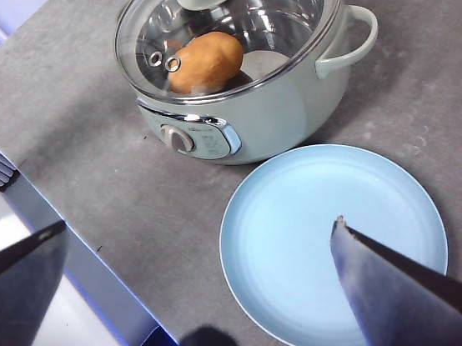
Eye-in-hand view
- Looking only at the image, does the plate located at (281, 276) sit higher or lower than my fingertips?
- lower
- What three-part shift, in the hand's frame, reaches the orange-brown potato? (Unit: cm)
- right by 1.3 centimeters, up by 2.7 centimeters and forward by 30.5 centimeters
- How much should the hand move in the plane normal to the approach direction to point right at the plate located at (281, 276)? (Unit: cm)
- right by 7.9 centimeters and down by 17.0 centimeters
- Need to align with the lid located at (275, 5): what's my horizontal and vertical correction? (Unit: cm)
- right by 8.9 centimeters and up by 8.0 centimeters
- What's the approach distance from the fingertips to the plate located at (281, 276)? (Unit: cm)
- approx. 18.7 centimeters
